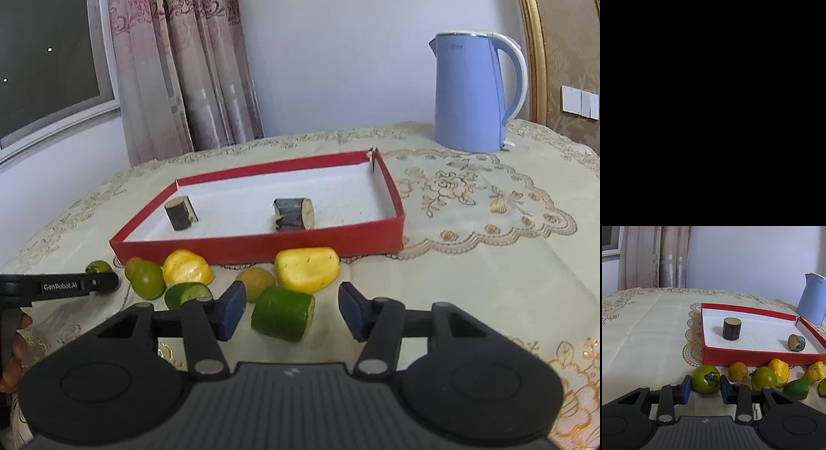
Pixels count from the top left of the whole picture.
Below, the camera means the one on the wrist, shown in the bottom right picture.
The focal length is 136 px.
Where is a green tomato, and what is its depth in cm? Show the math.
Pixel: (703, 379)
Edges: (705, 364), (705, 393)
Size in pixels = 393 - 364 = 29 px
Actual size ≈ 3.2 cm
Distance = focal length · actual size / size in pixels = 136 · 3.2 / 29 = 15.0 cm
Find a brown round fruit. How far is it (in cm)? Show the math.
Pixel: (737, 372)
Edges: (727, 372), (748, 372)
Size in pixels = 748 - 727 = 21 px
Actual size ≈ 2.7 cm
Distance = focal length · actual size / size in pixels = 136 · 2.7 / 21 = 17.5 cm
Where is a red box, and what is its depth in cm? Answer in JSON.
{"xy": [760, 356], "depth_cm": 18.6}
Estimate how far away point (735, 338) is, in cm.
25.4
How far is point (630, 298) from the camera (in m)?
0.422
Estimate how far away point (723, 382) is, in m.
0.122
